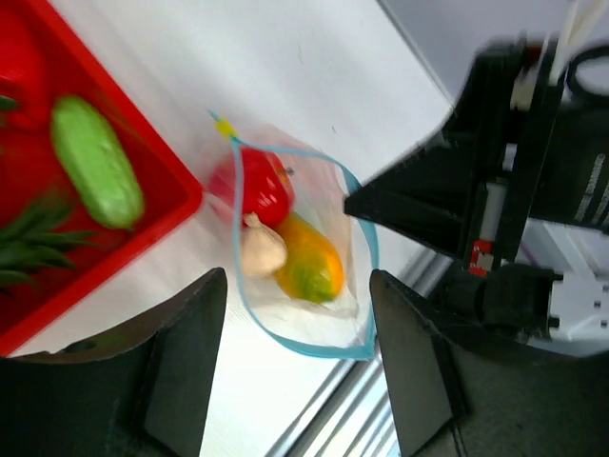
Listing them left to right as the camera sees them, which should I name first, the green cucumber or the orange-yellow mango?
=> The green cucumber
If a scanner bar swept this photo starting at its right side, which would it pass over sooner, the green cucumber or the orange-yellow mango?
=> The orange-yellow mango
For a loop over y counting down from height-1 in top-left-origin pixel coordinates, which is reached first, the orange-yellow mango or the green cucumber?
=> The orange-yellow mango
